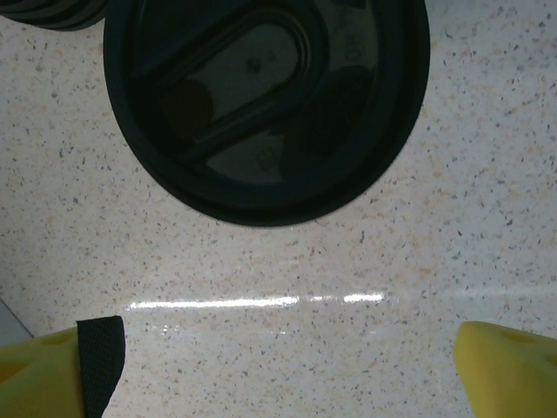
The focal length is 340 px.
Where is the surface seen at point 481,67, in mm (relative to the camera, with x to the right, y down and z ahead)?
(109, -78, 182)

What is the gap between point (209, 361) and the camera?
249 millimetres

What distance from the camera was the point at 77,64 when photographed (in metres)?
0.206

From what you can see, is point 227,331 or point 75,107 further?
point 227,331

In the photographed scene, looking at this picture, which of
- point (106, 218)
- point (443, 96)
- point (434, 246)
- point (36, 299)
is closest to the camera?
point (443, 96)

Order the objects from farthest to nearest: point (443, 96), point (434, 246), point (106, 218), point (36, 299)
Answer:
point (36, 299) → point (106, 218) → point (434, 246) → point (443, 96)

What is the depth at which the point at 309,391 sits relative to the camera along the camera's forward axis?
24.6 cm

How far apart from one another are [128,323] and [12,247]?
10.0 centimetres

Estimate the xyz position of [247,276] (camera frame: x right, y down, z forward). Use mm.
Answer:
(-22, 43, 229)

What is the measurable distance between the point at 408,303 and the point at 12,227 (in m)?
0.279

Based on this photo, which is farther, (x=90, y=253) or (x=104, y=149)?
(x=90, y=253)

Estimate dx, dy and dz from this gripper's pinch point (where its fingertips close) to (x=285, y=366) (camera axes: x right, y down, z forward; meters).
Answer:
(0.003, 0.075, 0.150)

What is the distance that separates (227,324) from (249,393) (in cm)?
5.9

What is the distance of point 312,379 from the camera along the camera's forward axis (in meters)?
0.243

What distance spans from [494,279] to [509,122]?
9.5 cm

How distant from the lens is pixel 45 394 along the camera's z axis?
66mm

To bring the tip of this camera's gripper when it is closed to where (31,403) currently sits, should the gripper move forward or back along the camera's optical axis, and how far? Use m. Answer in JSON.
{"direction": "back", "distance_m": 0.030}

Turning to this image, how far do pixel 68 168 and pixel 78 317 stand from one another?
11.1cm

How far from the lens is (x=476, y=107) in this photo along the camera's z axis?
0.188 metres

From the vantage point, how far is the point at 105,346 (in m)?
0.086

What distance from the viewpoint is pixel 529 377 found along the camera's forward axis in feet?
0.215

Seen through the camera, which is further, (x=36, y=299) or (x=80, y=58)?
(x=36, y=299)

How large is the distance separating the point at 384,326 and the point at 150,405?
0.626ft

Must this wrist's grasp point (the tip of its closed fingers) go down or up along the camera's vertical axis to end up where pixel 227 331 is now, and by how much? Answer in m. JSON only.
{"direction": "down", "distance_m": 0.049}

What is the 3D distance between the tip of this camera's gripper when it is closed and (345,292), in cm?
13.8

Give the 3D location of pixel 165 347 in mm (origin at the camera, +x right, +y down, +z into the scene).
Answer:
(-84, 100, 250)

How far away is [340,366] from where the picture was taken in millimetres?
238
